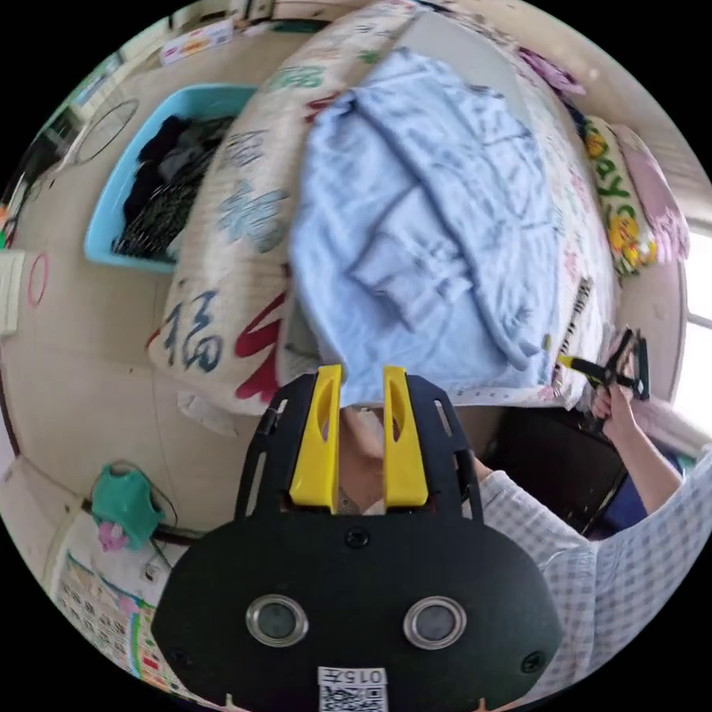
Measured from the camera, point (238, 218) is 18.6 cm away.
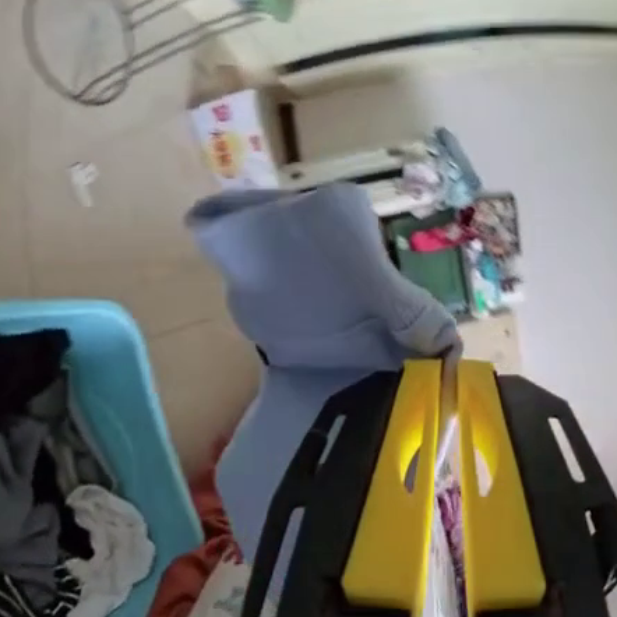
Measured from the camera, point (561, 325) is 170.4 cm away.
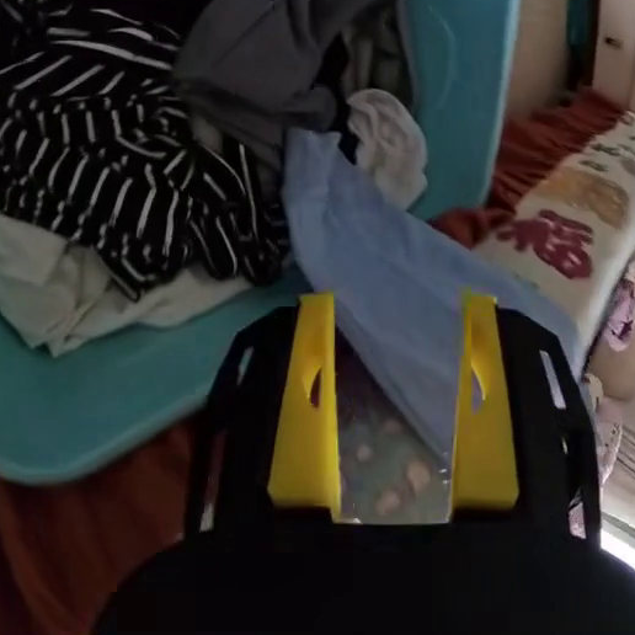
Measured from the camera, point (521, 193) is 42.3 cm away.
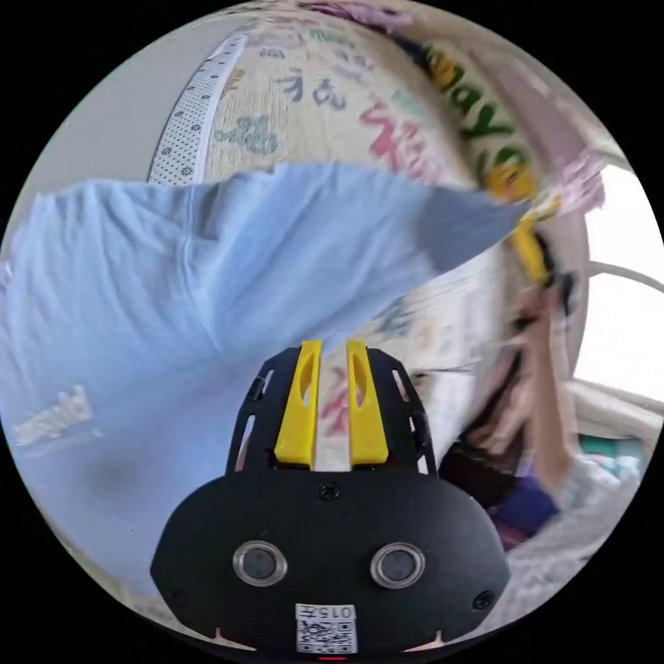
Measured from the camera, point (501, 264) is 63.3 cm away.
